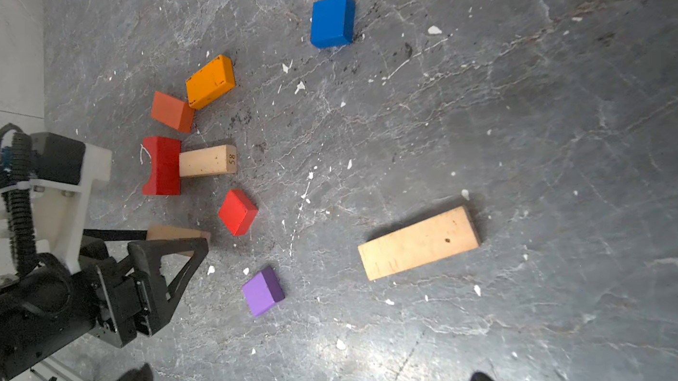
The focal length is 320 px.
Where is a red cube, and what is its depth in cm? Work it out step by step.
Pixel: (238, 210)
Edges: (225, 198), (250, 227)
Size in the image = √((250 − 225)² + (227 − 198)²) = 38 px
Real size ≈ 3.5 cm
Depth = focal length × real size / size in the image = 320 × 3.5 / 38 = 29.5 cm
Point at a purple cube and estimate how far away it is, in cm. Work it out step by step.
Pixel: (264, 294)
Edges: (246, 302), (277, 281)
Size in the image = √((277 − 246)² + (302 − 281)²) = 37 px
Real size ≈ 3.4 cm
Depth = focal length × real size / size in the image = 320 × 3.4 / 37 = 29.4 cm
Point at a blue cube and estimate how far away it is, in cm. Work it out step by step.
Pixel: (334, 11)
Edges: (312, 19), (353, 22)
Size in the image = √((353 − 312)² + (22 − 19)²) = 41 px
Real size ≈ 3.2 cm
Depth = focal length × real size / size in the image = 320 × 3.2 / 41 = 25.0 cm
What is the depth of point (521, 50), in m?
0.19
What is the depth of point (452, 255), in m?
0.21
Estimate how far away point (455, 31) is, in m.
0.21
